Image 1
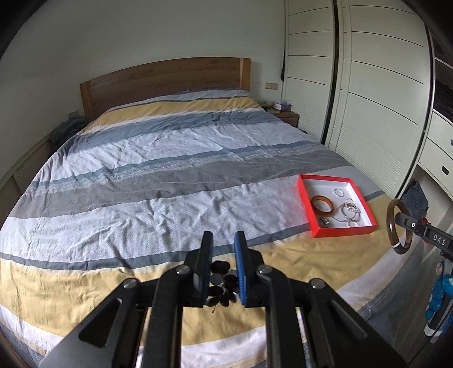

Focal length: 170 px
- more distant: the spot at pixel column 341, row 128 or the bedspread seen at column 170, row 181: the spot at pixel column 341, row 128
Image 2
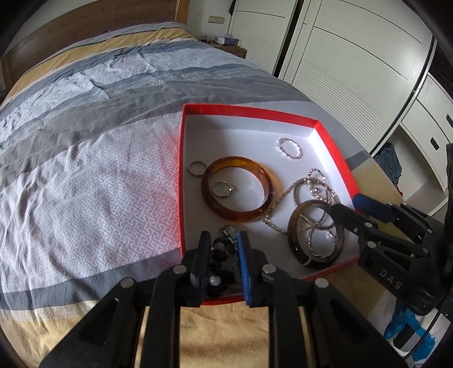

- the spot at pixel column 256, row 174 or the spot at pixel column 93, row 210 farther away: the spot at pixel column 256, row 174
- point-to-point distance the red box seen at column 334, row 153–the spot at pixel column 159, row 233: 23.8 centimeters
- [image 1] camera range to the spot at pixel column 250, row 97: 143.7 centimeters
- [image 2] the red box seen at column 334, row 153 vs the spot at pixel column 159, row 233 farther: the red box seen at column 334, row 153
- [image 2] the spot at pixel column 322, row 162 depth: 23.1 centimeters
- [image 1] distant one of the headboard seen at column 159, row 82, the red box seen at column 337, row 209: the headboard
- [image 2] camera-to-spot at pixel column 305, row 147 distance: 24.2 centimeters
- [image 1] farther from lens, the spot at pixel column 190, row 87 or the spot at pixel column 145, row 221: the spot at pixel column 190, row 87
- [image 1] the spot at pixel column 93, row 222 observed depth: 36.7 centimeters
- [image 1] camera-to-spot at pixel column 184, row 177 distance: 54.0 centimeters
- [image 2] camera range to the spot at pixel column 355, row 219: 11.9 centimeters
